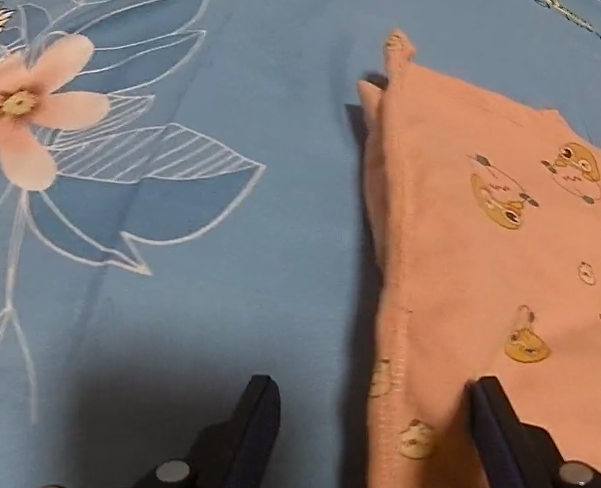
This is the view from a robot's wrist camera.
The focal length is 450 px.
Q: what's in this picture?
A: A peach-orange cloth item printed with small cartoon animals lies on a blue floral fabric, with two dark gripper fingers at the bottom edge.
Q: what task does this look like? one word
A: Folding
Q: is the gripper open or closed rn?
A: The gripper is open.
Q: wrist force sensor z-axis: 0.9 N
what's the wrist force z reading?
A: The wrist force sensor reads 0.9 N on the z-axis.
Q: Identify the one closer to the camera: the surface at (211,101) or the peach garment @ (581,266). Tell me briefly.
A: The peach garment @ (581,266) is the nearer one.
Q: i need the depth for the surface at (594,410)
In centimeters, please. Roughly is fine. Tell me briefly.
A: The surface at (594,410) sits about 12 cm away.
